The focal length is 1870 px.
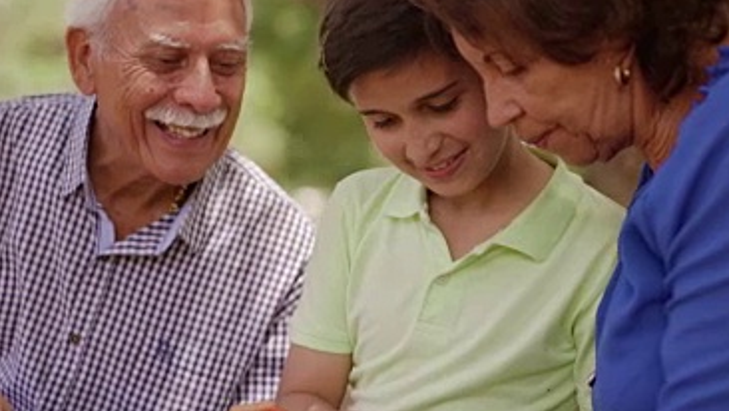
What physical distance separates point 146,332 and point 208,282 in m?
0.15

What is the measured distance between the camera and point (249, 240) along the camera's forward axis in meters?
3.47

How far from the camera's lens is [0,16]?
17.7 metres

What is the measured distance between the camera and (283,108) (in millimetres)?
18416

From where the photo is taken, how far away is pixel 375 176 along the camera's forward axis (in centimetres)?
302

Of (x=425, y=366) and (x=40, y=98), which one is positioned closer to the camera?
(x=425, y=366)

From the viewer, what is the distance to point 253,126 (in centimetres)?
1736

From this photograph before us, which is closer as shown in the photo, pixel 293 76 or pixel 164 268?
pixel 164 268

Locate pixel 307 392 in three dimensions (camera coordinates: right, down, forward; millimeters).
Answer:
(-89, 293, 2935)

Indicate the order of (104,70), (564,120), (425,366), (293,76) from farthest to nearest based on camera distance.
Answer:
(293,76) > (104,70) > (425,366) > (564,120)

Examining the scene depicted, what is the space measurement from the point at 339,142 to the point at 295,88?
740 millimetres

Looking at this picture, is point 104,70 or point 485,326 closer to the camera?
point 485,326

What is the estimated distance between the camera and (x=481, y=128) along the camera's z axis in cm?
276

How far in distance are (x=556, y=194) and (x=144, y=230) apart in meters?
0.95

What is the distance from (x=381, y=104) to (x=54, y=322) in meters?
1.00

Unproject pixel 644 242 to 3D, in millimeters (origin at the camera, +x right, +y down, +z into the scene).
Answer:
(347, 46, 2306)

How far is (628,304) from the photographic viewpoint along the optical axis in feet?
7.56

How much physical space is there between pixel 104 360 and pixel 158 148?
0.41 meters

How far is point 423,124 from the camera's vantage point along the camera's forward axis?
2750mm

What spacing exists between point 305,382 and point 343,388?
6 cm

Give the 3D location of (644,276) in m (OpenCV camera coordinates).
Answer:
(0.34, 0.09, 2.29)

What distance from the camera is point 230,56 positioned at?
11.1 feet

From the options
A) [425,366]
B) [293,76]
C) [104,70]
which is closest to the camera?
[425,366]
